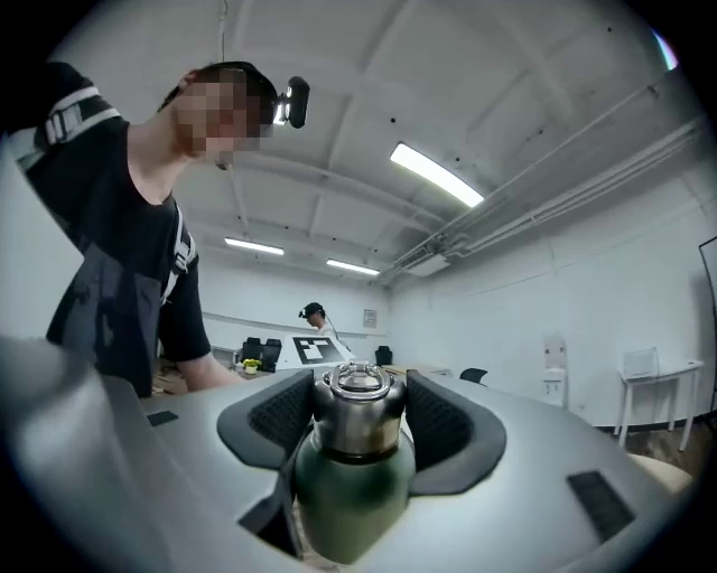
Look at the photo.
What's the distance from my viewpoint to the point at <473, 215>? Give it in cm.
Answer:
234 centimeters
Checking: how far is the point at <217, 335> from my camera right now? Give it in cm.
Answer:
351 centimeters
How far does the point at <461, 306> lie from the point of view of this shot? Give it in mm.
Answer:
2917 millimeters
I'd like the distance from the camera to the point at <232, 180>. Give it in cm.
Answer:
205 centimeters
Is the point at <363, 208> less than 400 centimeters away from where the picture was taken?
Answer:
Yes
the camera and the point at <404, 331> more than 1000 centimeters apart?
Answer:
No
